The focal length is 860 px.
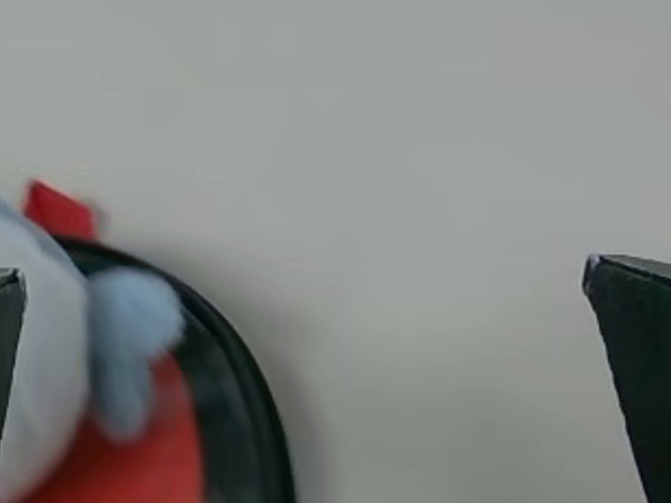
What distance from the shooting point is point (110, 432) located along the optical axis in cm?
19.0

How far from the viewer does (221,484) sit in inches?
7.30

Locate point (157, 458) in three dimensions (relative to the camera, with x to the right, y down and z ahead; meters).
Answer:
(-0.039, 0.046, 0.189)

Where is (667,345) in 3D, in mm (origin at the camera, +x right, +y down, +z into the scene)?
(33, 9, 93)

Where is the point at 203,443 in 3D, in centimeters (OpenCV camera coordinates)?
(-2.9, 4.2, 19.1)

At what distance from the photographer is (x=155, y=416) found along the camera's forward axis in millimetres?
193

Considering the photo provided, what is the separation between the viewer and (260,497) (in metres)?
0.184

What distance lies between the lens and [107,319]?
18.9 cm

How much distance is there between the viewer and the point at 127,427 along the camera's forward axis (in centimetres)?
19.1

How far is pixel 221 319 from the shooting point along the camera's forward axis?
20.9cm

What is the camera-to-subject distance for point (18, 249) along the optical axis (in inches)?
6.21

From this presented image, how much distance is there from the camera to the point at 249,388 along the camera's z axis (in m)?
0.199
